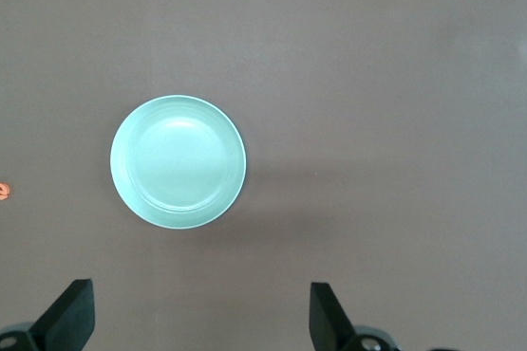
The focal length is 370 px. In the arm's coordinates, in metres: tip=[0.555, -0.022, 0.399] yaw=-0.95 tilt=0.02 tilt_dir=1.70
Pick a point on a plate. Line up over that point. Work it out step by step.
Plate: pixel (177, 149)
Going straight down, the gripper lands at: (224, 167)
Gap right in the image ≈ -0.071 m
Gap up in the image ≈ 0.029 m
Image right, in the arm's axes = (cos(yaw), sin(yaw)) = (cos(-0.95), sin(-0.95)) = (0.582, -0.813)
Image up, in the arm's axes = (-sin(yaw), cos(yaw)) = (0.813, 0.582)
Move = gap right × image right + gap up × image up = -0.071 × (0.582, -0.813) + 0.029 × (0.813, 0.582) = (-0.018, 0.075) m
Target = tip + move = (0.555, -0.022) + (-0.018, 0.075) = (0.537, 0.053) m
Length of the move = √((-0.018)² + 0.075²) = 0.077 m
Lined up before moving (within 0.02 m)? 0.077 ≥ 0.02, so no
